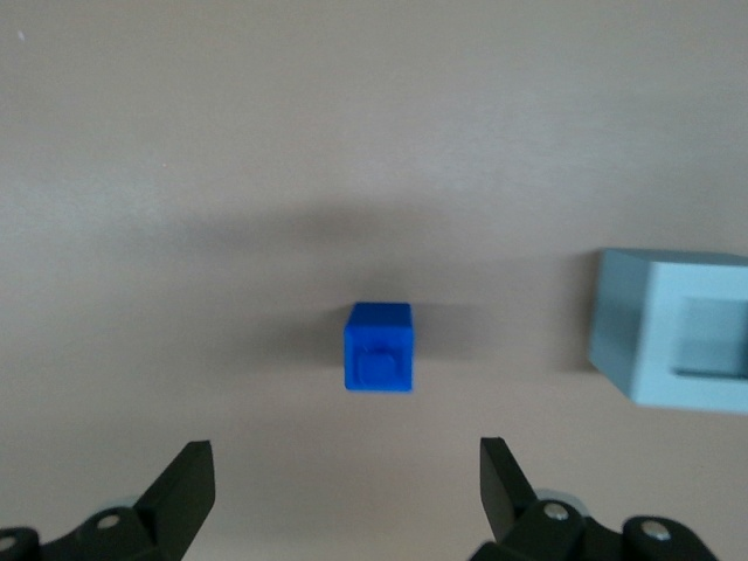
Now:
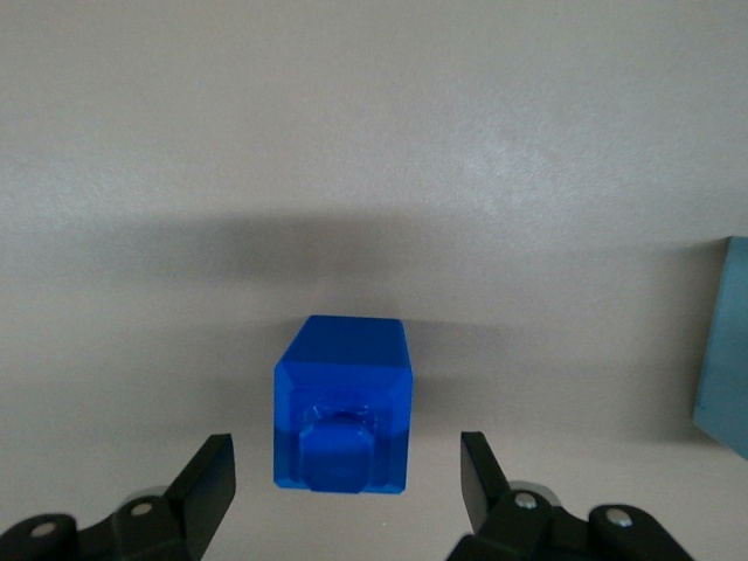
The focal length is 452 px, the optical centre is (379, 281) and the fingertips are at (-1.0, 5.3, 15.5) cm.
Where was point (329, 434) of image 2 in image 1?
[373, 359]
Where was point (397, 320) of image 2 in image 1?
[408, 304]
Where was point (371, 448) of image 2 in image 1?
[394, 366]
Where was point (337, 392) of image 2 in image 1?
[376, 338]
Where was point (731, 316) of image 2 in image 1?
[607, 298]
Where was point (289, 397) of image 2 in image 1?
[352, 344]
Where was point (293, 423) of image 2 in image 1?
[354, 354]
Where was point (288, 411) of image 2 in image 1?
[351, 349]
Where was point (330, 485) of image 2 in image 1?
[375, 383]
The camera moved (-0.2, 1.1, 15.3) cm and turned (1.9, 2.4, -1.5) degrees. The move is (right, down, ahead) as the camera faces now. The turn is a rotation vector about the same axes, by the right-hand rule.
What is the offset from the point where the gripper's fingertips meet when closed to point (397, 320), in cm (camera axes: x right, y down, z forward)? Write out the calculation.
Same point in image 1: (408, 304)
Lens distortion: small
With the camera's turn undone = (408, 304) rotated by (-1.9, -2.4, 1.5) degrees = (388, 320)
Shift in x = 388 - 397 = -9 px, too small to triangulate
Depth: about 21.2 cm
Right of the camera = (x - centre x) * depth / focal length = (397 - 379) * 21.2 / 452 = 0.8 cm
Down from the camera = (y - centre y) * depth / focal length = (320 - 281) * 21.2 / 452 = 1.8 cm
Offset = (right, down, depth) - fingertips = (0.8, 1.8, 21.2) - (-1.0, 5.3, 15.5) = (1.8, -3.5, 5.7) cm
Between the fingers? no
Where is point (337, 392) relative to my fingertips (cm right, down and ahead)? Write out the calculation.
Same point in image 1: (376, 338)
Lens distortion: small
With the camera's turn undone = (376, 338) rotated by (-1.9, -2.4, 1.5) degrees = (355, 353)
Shift in y = 353 - 392 = -39 px
Pixels from centre = 353 - 281 = 72 px
Depth = (focal length * move down - pixels from centre * move ahead) / shift = (452 * 1.1 - 72 * 15.3) / (-39) = (497.2 - 1101.6) / (-39) = -604.4 / (-39) = 15.5 cm
Right of the camera = (x - centre x) * depth / focal length = (337 - 379) * 15.5 / 452 = -1.4 cm
Down from the camera = (y - centre y) * depth / focal length = (392 - 281) * 15.5 / 452 = 3.8 cm
Offset = (right, down, depth) - fingertips = (-1.4, 3.8, 15.5) - (-1.0, 5.3, 15.5) = (-0.4, -1.5, 0.0) cm
Between the fingers? maybe
